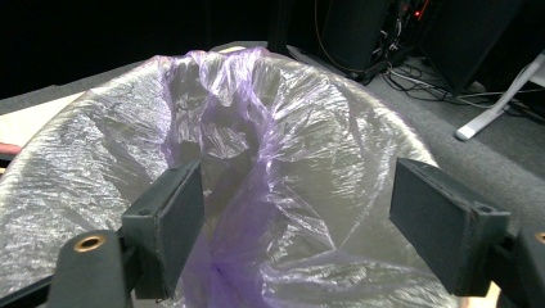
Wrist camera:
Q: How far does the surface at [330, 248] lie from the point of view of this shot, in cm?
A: I'd say 14.8cm.
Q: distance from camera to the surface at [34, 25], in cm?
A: 91.8cm.
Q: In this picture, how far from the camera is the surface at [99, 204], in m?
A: Estimated at 0.130m.
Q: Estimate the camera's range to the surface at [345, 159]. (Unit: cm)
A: The surface at [345, 159] sits about 16.6cm away.
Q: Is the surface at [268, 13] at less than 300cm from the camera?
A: yes
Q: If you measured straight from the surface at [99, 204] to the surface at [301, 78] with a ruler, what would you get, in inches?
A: Just about 5.5in.
